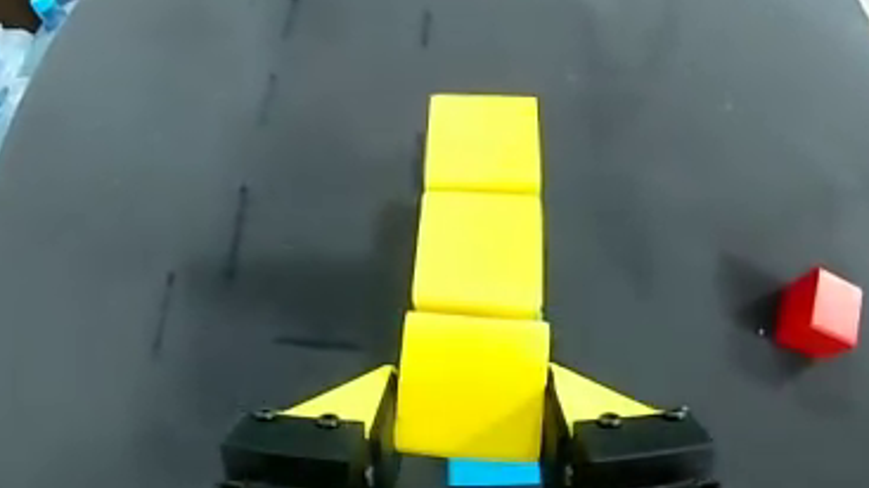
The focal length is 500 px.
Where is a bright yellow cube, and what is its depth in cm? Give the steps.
Position in the image: (479, 257)
Edge pixels: (416, 252), (544, 258)
Apparent span = √((544 − 416)² + (258 − 252)²) = 128 px
Real span ≈ 3.1 cm
Depth = focal length × real span ÷ apparent span = 500 × 3.1 ÷ 128 = 12.1 cm
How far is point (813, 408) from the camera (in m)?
0.178
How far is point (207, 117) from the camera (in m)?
0.246
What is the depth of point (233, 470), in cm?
6.9
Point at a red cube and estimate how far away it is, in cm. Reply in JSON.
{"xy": [820, 304], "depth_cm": 17.4}
